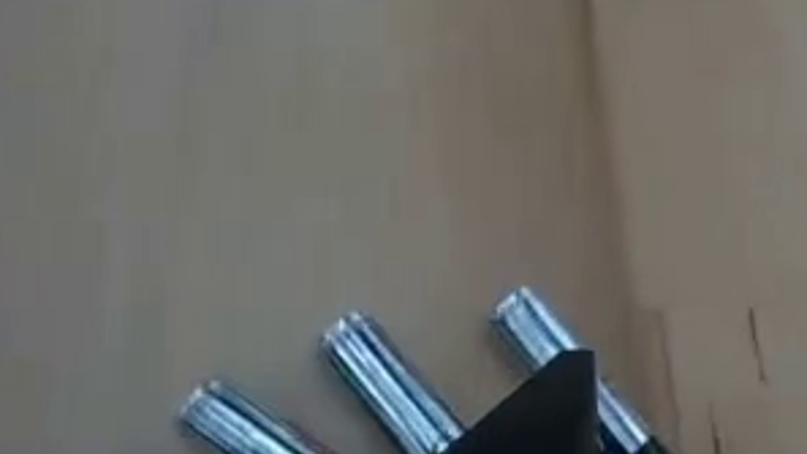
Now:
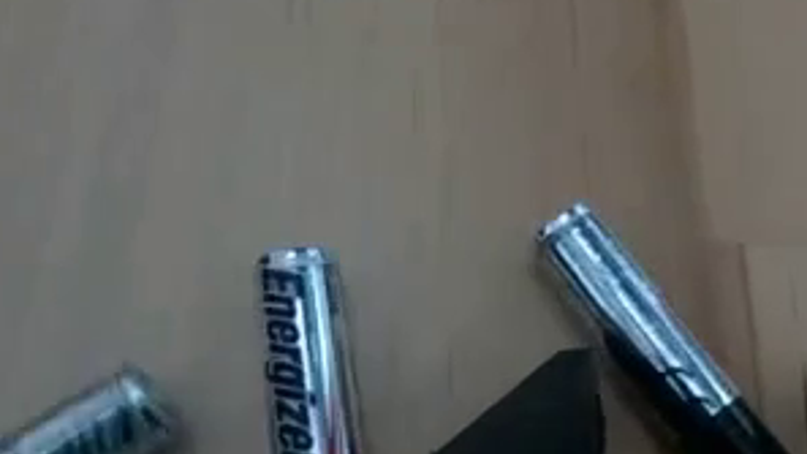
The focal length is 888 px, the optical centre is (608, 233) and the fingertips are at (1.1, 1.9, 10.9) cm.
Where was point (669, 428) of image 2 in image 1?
out of view
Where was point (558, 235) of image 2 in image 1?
[507, 311]
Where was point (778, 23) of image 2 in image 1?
[686, 134]
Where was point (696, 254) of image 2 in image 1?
[625, 319]
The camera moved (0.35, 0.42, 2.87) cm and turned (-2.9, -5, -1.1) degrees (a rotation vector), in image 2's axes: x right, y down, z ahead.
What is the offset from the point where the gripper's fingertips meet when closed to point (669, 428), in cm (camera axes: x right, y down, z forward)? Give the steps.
In image 1: out of view, so can't triangulate
Depth ≈ 10.3 cm
Right of the camera = (x − centre x) × depth ÷ focal length = (669 − 608) × 10.3 ÷ 888 = 0.7 cm
Down from the camera = (y − centre y) × depth ÷ focal length = (428 − 233) × 10.3 ÷ 888 = 2.3 cm
Offset = (right, down, depth) − fingertips = (0.7, 2.3, 10.3) − (1.1, 1.9, 10.9) = (-0.4, 0.4, -0.6) cm
Between the fingers? yes
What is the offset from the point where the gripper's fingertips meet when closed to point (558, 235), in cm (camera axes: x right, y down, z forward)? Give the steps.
In image 1: (507, 311)
Lens distortion: small
Corrected for the turn = (507, 311) rotated by (2.9, 5, 1.1) degrees = (584, 264)
Shift in y = 264 − 235 = 29 px
Pixels from centre = 264 − 233 = 31 px
Depth = (focal length × move down − pixels from centre × move ahead) ÷ shift = (888 × 0.42 − 31 × 2.87) ÷ 29 = (372.96 − 88.97) ÷ 29 = 283.99 ÷ 29 = 9.8 cm
Right of the camera = (x − centre x) × depth ÷ focal length = (558 − 608) × 9.8 ÷ 888 = -0.6 cm
Down from the camera = (y − centre y) × depth ÷ focal length = (235 − 233) × 9.8 ÷ 888 = 0.0 cm
Offset = (right, down, depth) − fingertips = (-0.6, 0.0, 9.8) − (1.1, 1.9, 10.9) = (-1.7, -1.9, -1.1) cm
Between the fingers? no
